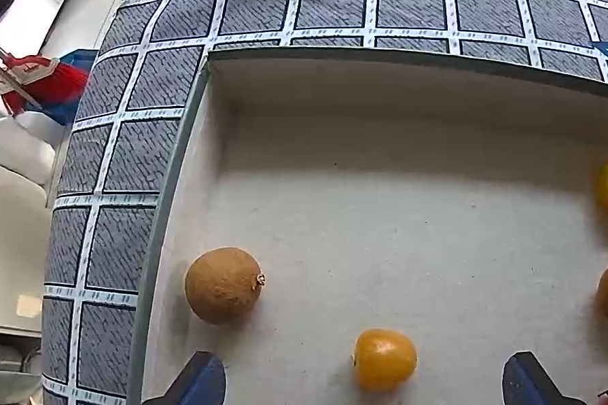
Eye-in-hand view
Operator: Seen from the camera, in which direction would pushing the yellow tomato located at (384, 358) sideways never bring it nearer to the brown longan: left or right?
a. right b. left
Robot: a
Operator: After the yellow tomato located at (384, 358) and the brown longan trade places, the brown longan ends up on which side of where it started in the image, right or left?
a. right b. left
Robot: a
Operator: Someone sees this photo directly on a screen. Which half, right or left, should they look at to find the part of the shallow beige tray located at (428, 160)?
a. right b. left
Robot: a
Operator: Would the shallow beige tray located at (428, 160) have to move rightward in the picture to reach its centre?
a. yes b. no
Robot: b
Operator: Discarding the one that sits lower in the picture, which of the yellow tomato located at (384, 358) or the brown longan is kept?
a. the yellow tomato b. the brown longan
Robot: b
Operator: If y coordinates were measured upward from the bottom edge of the photo, which of the brown longan or the yellow tomato located at (384, 358) would have the larger y?
a. the yellow tomato b. the brown longan
Robot: b
